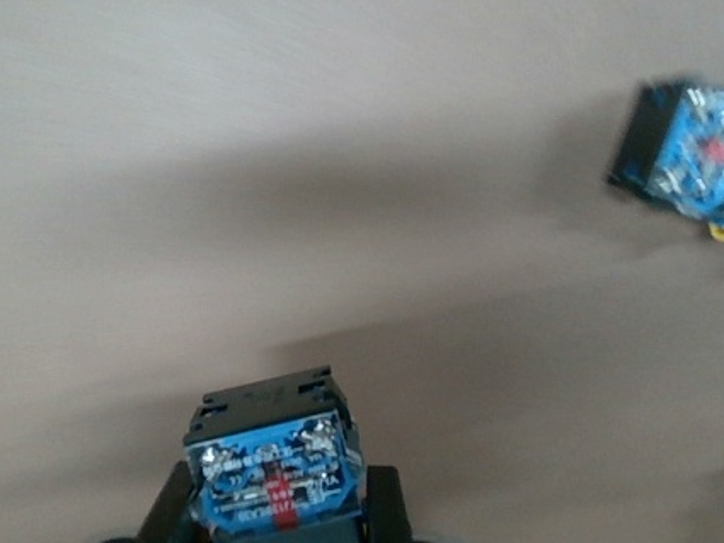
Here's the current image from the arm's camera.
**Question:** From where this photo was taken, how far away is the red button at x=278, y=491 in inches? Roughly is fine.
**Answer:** Depth: 5 inches.

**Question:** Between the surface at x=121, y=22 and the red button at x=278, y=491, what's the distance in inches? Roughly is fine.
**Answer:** roughly 5 inches

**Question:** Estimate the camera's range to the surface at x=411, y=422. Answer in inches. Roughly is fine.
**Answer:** I'd estimate 9 inches.

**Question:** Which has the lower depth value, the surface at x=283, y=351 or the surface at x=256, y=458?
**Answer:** The surface at x=256, y=458.

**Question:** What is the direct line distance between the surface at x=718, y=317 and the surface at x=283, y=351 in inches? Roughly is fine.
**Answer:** About 6 inches.

